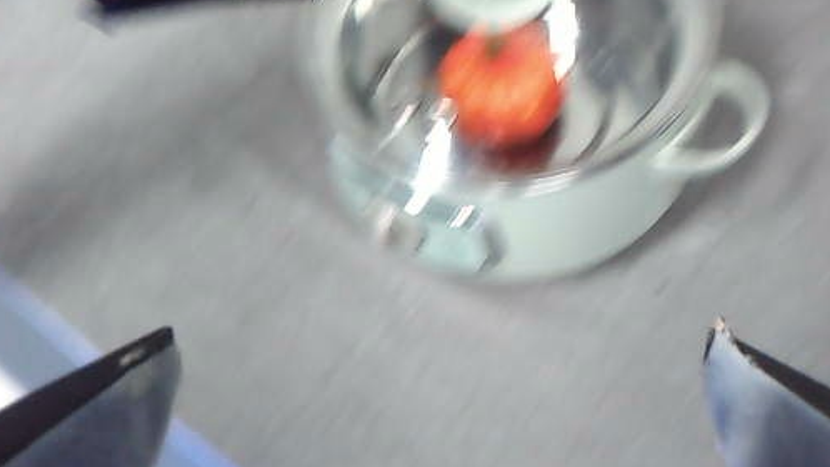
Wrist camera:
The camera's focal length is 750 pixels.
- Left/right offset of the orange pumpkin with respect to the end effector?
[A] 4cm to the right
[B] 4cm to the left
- [A]
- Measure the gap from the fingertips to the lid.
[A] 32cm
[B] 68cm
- [A]
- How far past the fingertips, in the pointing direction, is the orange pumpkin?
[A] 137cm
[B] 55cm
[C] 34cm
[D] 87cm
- [C]
